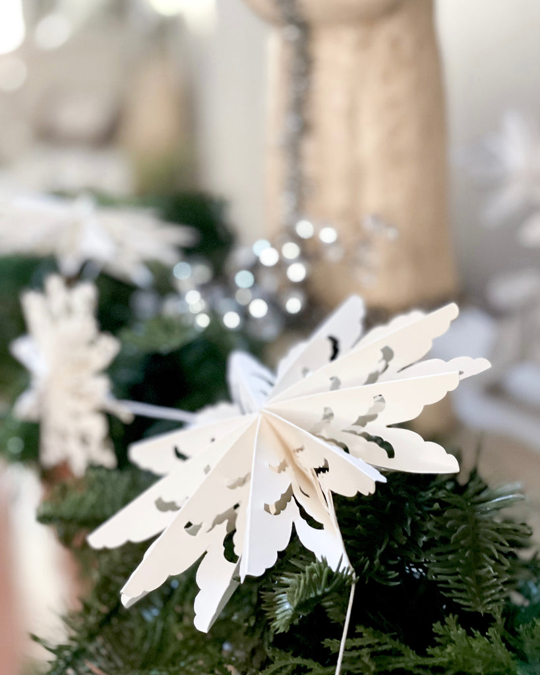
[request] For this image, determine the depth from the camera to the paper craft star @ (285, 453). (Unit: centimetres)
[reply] 26.3 cm.
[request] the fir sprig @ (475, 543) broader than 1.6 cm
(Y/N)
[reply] Y.
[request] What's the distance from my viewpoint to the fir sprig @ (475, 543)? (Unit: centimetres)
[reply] 25.3 cm.
